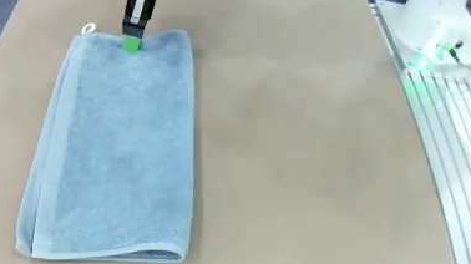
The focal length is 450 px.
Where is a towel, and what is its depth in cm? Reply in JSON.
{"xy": [107, 196], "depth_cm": 47.6}
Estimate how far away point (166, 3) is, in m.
0.671
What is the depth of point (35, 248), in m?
0.437
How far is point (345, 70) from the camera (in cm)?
60.0
